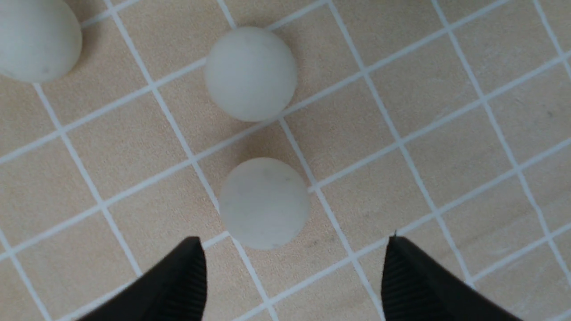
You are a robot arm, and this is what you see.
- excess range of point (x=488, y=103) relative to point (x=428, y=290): 120 mm
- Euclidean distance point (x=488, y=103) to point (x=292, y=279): 133 mm
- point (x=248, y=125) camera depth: 196 mm
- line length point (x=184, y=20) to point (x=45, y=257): 130 mm
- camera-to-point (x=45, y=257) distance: 190 mm
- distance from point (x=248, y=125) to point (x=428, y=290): 129 mm
